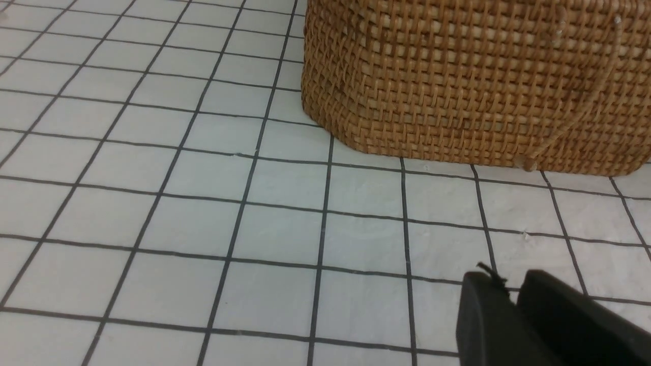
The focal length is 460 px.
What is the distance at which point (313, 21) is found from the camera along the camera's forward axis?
0.960 ft

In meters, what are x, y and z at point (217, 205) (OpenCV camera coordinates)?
(-0.068, 0.010, 0.283)

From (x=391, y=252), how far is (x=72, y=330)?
170 millimetres

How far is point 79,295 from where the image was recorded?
0.233 m

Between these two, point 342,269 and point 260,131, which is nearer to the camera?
point 342,269

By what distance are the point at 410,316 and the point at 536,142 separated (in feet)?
0.487

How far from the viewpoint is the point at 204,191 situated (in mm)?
290

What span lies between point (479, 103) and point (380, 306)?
138 mm

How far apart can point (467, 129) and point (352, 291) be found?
13.2 cm

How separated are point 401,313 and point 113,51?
1.054 feet

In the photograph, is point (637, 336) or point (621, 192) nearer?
point (637, 336)

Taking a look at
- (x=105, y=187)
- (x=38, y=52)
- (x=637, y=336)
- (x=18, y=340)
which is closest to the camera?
(x=637, y=336)

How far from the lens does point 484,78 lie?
271 mm

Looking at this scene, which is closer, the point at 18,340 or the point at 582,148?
the point at 18,340

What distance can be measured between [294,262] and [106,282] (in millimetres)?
98

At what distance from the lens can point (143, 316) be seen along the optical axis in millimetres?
228

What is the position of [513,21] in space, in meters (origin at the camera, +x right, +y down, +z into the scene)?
(0.099, -0.089, 0.246)

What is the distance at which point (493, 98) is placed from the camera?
0.281 m

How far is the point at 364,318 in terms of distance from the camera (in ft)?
0.785

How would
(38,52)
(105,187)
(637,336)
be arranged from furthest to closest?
1. (38,52)
2. (105,187)
3. (637,336)

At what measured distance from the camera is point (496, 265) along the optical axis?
0.894 ft

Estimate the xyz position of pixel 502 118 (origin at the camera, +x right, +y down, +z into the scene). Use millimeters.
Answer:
(110, -45, 291)

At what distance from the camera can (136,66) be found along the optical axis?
37.7cm
